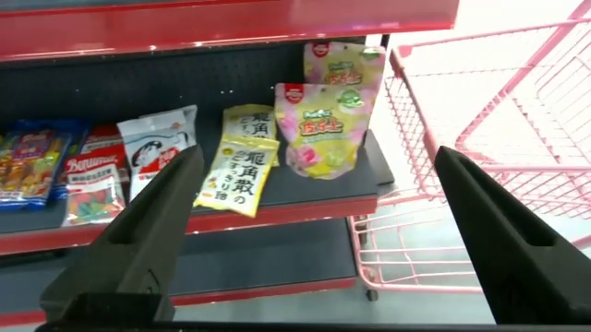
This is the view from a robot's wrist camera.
Query: Which object has the greater depth, pixel (465, 264) or pixel (292, 216)? Tell me briefly.
Result: The farther one is pixel (465, 264).
Query: I want the one farther from the camera, pixel (182, 97) or pixel (96, 188). Tell me briefly.
Result: Looks like pixel (182, 97).
Query: Find the difference in distance from the camera, pixel (163, 124) versus pixel (288, 100). I need it in metres. Roughly is fine. Tell me briefly.
Result: by 0.12 m
